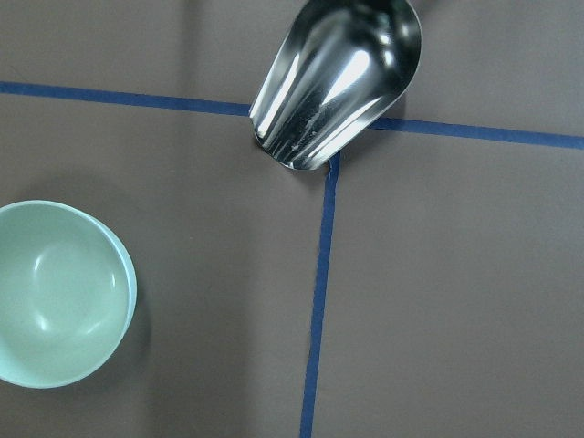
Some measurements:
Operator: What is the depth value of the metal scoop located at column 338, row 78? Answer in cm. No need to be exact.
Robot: 32
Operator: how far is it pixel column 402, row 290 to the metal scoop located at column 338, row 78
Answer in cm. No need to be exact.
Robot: 18
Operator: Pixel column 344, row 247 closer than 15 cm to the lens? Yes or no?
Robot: No
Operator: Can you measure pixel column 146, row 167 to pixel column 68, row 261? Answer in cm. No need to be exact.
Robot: 10
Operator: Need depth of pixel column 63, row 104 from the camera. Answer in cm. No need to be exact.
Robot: 35
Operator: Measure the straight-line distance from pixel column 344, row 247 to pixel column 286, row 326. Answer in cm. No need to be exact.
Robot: 8
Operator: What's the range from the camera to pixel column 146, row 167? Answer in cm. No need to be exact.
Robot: 36
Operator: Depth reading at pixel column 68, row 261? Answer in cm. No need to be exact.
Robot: 35
